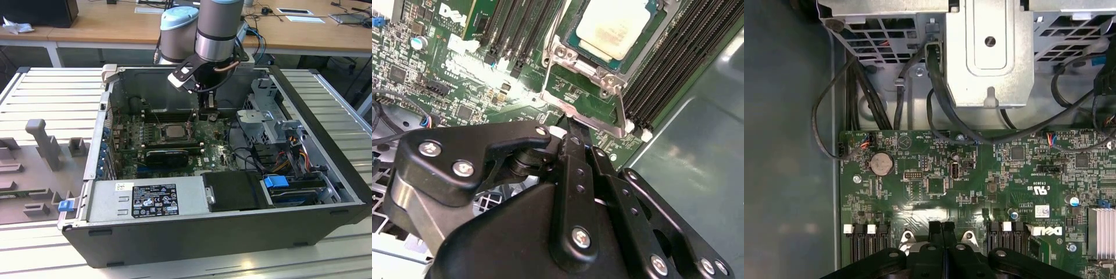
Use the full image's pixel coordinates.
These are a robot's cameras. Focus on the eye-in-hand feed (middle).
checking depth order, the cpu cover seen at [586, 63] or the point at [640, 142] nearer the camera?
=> the cpu cover seen at [586, 63]
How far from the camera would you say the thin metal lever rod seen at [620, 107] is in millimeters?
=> 195 mm
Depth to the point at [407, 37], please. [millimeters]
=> 171 mm
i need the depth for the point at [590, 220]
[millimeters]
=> 70 mm
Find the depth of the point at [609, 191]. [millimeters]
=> 95 mm
